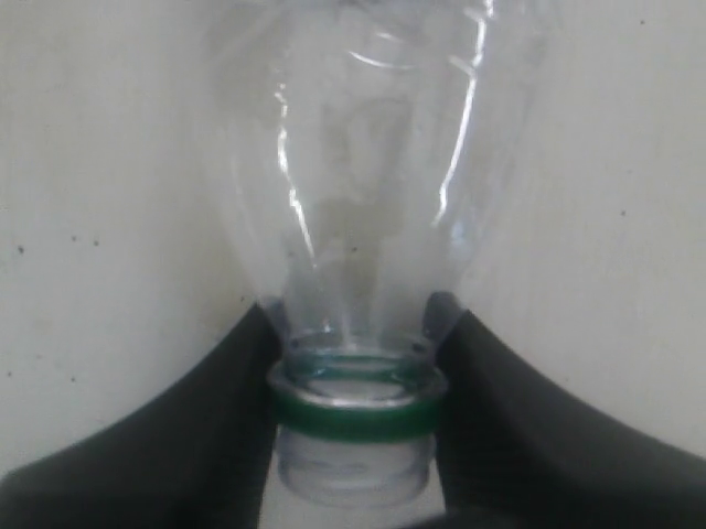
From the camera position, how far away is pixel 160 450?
0.224 ft

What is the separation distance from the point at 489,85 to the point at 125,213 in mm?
96

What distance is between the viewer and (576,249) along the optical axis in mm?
136

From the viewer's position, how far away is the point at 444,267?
137 millimetres

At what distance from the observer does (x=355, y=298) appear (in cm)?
13.7

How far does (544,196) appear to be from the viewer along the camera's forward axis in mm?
136

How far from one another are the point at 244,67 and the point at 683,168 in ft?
0.37

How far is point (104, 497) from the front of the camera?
5.7cm

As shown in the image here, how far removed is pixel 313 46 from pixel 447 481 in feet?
0.34

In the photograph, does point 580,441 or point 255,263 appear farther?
point 255,263

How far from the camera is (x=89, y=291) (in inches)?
5.34

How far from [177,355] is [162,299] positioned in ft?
0.05

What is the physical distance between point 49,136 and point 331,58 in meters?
0.07

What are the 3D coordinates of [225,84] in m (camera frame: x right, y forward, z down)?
(-0.032, 0.138, -0.039)

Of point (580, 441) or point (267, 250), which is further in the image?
point (267, 250)

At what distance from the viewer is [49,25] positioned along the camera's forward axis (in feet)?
0.45

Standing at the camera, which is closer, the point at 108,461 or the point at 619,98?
the point at 108,461

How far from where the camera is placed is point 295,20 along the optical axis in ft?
0.44

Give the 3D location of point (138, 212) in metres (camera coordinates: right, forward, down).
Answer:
(-0.053, 0.136, -0.007)

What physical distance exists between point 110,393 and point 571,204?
0.12 m

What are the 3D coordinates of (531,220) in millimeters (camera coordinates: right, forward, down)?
(45, 136, -5)
